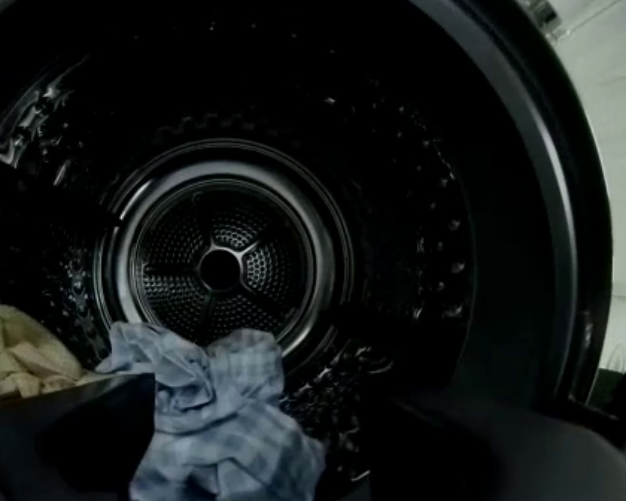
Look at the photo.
**Question:** Please tell me the depth of the spot at pixel (267, 290) as seen from the camera. In cm, please. Digits only.
**Answer:** 50.8

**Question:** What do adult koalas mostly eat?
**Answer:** Adult koalas mostly eat eucalyptus leaves.

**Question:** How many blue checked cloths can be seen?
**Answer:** Just one.

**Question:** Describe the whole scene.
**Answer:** The view looks into the dark metal drum of a laundry machine, with a round perforated plate at the back. A crumpled light blue checked cloth is at the bottom, between the dark shapes at the lower edge. A yellowish cloth is partly visible at the left, and a pale wall shows at the right.

**Question:** What is the distance between the camera and the spot at pixel (137, 255)? In cm, please. Digits only.
**Answer:** 41.2

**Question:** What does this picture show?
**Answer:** It shows the inside of a laundry machine's drum, with crumpled cloth in front of it.

**Question:** What's the distance to the spot at pixel (260, 240) from the camera position? In cm, please. Digits only.
**Answer:** 51.1

